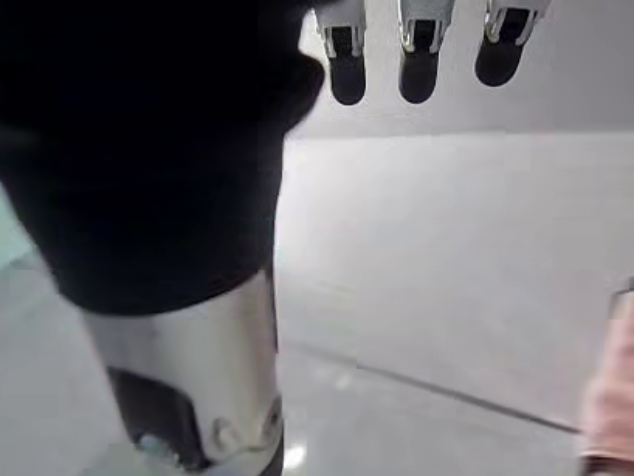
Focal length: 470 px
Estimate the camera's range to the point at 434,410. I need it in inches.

29.6in

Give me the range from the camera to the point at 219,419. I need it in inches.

5.7in

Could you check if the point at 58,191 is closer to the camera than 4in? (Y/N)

Y

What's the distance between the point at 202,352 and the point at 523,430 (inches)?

26.8in

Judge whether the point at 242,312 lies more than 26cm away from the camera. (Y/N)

N

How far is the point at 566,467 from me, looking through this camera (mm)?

615mm

